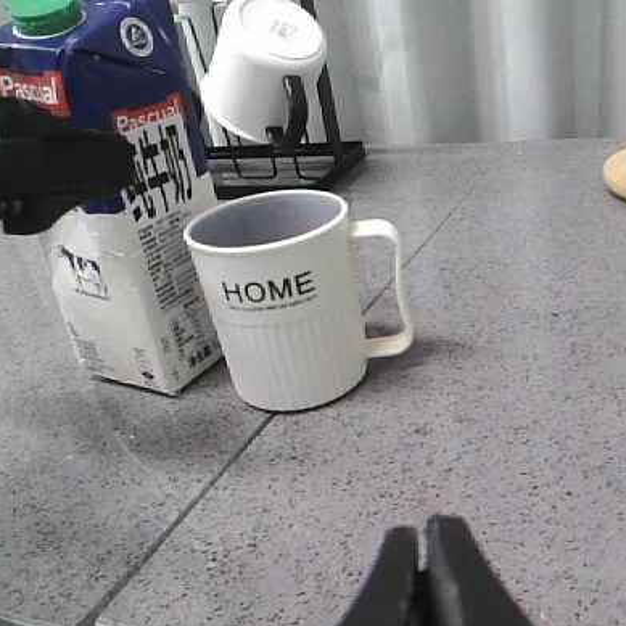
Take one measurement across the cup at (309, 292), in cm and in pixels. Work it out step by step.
Physical size: about 11.5 cm
Edge pixels: (276, 192), (344, 394)
Apparent size = sqrt((344 - 276)^2 + (394 - 192)^2) = 213 px
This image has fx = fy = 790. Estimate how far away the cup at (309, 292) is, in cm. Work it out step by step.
Depth = focal length * physical size / apparent size = 790 * 11.5 / 213 = 42.7 cm
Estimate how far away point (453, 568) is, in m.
0.097
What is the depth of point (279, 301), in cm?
38.6
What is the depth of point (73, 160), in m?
0.336
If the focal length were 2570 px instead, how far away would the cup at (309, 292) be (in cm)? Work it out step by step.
Depth = focal length * physical size / apparent size = 2570 * 11.5 / 213 = 138.8 cm
